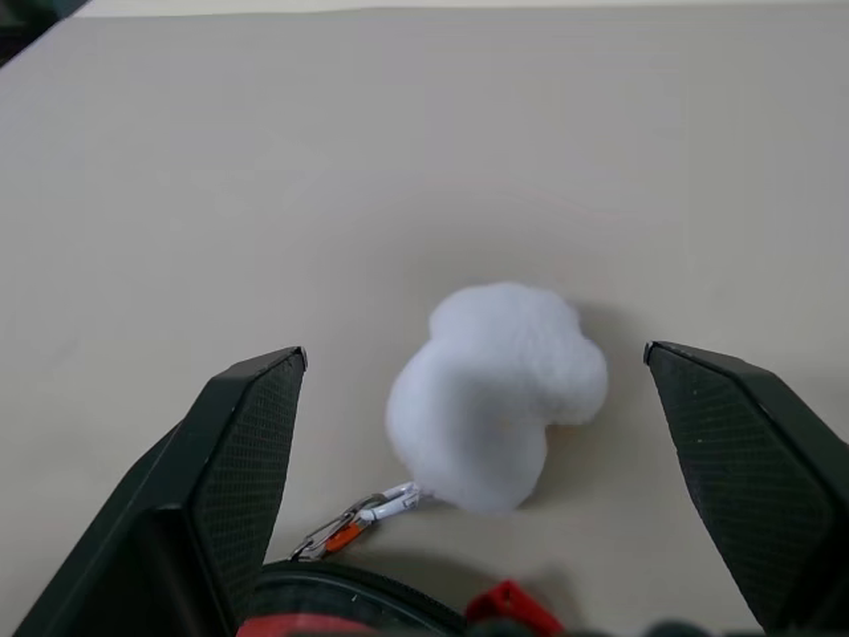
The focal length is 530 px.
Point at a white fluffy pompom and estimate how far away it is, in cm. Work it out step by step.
Location: (499, 393)
Edges: (417, 481), (564, 302)
Apparent span = √((564 − 417)² + (481 − 302)²) = 232 px
Physical span ≈ 6.8 cm
Depth = focal length × physical span / apparent span = 530 × 6.8 / 232 = 15.5 cm
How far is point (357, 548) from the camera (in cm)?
15.9
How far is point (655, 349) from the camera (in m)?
0.10
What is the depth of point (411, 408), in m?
0.15
